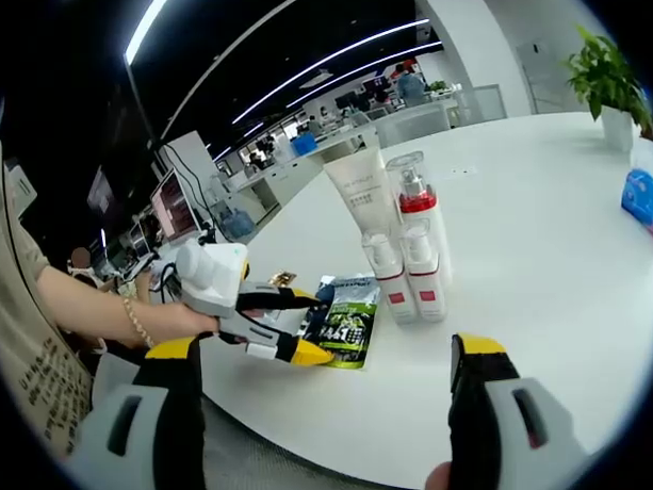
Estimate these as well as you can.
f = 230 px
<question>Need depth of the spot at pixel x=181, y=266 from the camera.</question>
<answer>Roughly 18.3 cm from the viewpoint.</answer>
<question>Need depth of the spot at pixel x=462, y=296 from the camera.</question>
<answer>Roughly 22.7 cm from the viewpoint.</answer>
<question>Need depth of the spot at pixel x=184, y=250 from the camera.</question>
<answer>Roughly 18.3 cm from the viewpoint.</answer>
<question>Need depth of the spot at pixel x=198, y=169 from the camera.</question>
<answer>Roughly 386.8 cm from the viewpoint.</answer>
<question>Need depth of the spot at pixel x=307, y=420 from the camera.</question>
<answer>Roughly 18.8 cm from the viewpoint.</answer>
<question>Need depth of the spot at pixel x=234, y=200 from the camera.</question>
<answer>Roughly 353.4 cm from the viewpoint.</answer>
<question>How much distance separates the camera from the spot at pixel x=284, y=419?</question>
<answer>Looks like 19.7 cm.</answer>
